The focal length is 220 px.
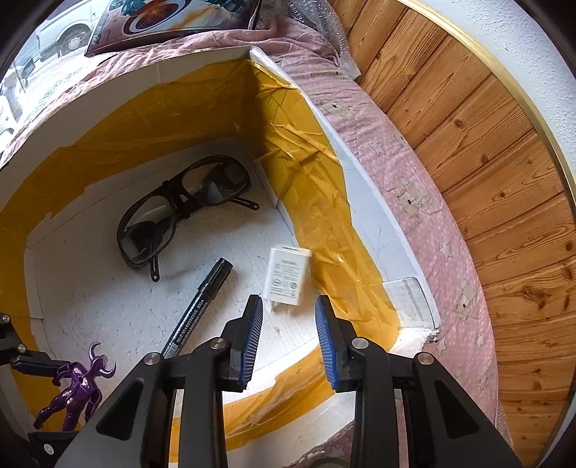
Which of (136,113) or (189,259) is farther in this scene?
(189,259)

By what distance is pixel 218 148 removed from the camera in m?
0.209

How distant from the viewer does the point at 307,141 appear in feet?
0.396

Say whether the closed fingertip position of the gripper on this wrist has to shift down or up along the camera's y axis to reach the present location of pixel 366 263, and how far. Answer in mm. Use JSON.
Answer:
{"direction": "up", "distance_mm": 25}

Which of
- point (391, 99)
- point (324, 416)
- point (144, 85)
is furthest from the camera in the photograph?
point (391, 99)

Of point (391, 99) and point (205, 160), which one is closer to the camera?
point (205, 160)

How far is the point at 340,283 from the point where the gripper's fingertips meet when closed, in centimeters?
4.8

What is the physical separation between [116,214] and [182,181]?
82 millimetres

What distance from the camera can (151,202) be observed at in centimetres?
16.9

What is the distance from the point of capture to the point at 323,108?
10.90 inches

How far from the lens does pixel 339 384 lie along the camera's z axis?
6.6cm

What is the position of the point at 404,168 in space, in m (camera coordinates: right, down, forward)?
(0.173, -0.112, 0.284)

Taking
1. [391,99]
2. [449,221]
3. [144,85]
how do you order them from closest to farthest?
[144,85] → [449,221] → [391,99]

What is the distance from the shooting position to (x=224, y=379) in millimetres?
65

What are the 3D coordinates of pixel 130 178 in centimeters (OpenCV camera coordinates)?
(-15.9, -6.6, 17.5)

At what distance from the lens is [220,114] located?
170 millimetres

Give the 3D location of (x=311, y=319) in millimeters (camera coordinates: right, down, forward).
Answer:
(21, 68, 190)

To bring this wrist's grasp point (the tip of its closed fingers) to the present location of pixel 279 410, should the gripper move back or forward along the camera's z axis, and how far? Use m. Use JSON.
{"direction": "back", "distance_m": 0.036}

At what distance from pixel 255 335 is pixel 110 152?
18.9 centimetres

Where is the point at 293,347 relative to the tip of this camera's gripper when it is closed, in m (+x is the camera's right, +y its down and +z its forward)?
(0.004, 0.054, 0.050)

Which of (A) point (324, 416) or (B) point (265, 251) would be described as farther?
(B) point (265, 251)

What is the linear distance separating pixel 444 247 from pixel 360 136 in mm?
200

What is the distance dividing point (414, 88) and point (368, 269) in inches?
13.61

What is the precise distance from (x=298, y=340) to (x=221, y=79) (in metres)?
0.230

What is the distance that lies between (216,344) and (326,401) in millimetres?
60

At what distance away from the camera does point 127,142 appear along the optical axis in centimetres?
13.8

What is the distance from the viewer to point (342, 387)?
6.6 centimetres
